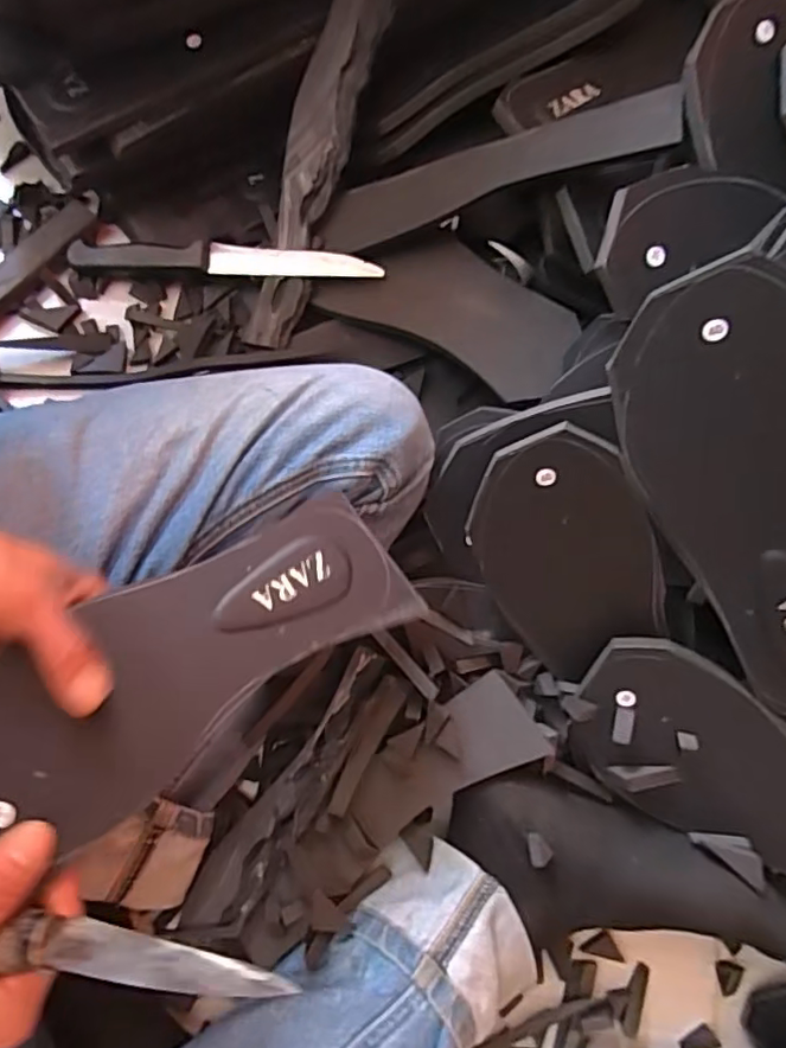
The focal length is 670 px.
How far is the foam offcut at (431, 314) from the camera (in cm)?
49.3
